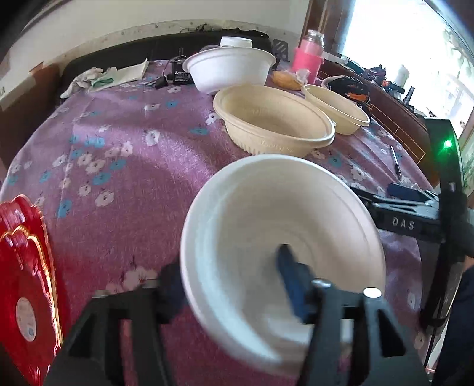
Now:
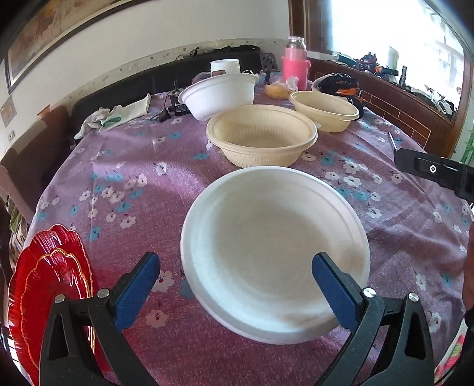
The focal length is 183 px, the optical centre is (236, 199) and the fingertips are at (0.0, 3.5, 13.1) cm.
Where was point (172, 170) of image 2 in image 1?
[166, 141]
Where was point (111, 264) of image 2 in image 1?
[81, 251]
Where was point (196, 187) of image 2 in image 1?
[195, 166]
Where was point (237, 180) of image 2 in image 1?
[254, 168]
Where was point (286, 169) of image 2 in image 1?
[313, 165]
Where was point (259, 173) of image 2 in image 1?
[280, 163]
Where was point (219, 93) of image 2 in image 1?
[232, 65]
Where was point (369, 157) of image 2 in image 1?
[373, 166]
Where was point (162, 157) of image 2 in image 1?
[154, 125]
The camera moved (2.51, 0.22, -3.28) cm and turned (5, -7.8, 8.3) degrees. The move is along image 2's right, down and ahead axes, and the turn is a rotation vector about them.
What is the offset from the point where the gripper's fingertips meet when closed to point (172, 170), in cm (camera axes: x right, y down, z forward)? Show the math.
Match in image 1: (166, 141)
Lens distortion: too large to triangulate
Depth by eye ~ 21.4 cm
Right of the camera ~ -7.9 cm
Down from the camera ~ -3.6 cm
From the fingertips = (right, down, depth) - fingertips = (-7.9, -3.6, 21.4) - (0.0, 3.5, 13.1) = (-7.9, -7.1, 8.3) cm
Between the fingers? no
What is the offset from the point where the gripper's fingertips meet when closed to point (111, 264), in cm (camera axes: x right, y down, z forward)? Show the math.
Match in image 1: (81, 251)
Lens distortion: too large to triangulate
Depth by eye ~ 15.1 cm
Right of the camera ~ -13.2 cm
Down from the camera ~ 6.8 cm
From the fingertips = (right, down, depth) - fingertips = (-13.2, 6.8, 15.1) - (0.0, 3.5, 13.1) = (-13.2, 3.3, 2.0) cm
Between the fingers? no
